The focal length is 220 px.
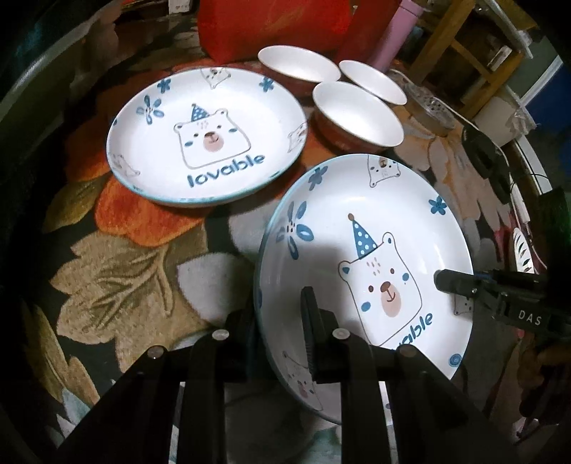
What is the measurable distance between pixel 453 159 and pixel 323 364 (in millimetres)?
457

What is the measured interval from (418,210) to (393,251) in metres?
0.046

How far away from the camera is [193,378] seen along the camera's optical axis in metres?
0.054

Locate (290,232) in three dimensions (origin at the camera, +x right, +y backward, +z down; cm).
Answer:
(0.3, -13.4, -0.4)

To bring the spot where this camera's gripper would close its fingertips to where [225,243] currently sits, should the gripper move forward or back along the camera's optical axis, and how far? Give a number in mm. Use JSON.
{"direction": "forward", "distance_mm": 39}

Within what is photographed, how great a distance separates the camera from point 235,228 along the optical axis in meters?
0.175

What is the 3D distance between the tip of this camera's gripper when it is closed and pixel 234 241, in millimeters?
66

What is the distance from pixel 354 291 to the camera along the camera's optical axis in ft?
0.469

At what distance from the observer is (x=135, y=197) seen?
0.532 ft

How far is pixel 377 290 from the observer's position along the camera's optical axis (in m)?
0.148

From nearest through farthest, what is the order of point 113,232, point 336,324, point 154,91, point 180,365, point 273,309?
1. point 180,365
2. point 336,324
3. point 273,309
4. point 113,232
5. point 154,91

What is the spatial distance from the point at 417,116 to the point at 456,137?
17.0cm

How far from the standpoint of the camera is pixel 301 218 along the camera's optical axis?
140 millimetres

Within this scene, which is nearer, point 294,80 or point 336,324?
point 336,324

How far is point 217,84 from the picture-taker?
20.5 cm

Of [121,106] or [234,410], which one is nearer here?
[234,410]

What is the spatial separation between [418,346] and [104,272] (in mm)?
264

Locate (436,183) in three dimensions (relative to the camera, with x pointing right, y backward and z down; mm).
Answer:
(229, -269, -83)

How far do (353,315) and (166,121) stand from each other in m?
0.253

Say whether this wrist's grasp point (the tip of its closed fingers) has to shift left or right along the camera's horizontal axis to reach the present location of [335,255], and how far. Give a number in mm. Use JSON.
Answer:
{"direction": "right", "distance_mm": 34}

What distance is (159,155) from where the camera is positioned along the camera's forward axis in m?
0.171

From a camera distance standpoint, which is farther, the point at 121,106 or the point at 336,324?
the point at 121,106

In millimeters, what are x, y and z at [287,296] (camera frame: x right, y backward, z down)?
(1, -126, 34)

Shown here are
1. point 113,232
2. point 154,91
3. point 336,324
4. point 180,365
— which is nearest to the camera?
point 180,365

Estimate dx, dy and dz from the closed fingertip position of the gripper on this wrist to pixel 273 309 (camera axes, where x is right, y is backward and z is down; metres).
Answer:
(-0.006, 0.020, 0.003)

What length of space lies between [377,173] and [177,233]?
165 mm

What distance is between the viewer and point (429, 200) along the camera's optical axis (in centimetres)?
15.8
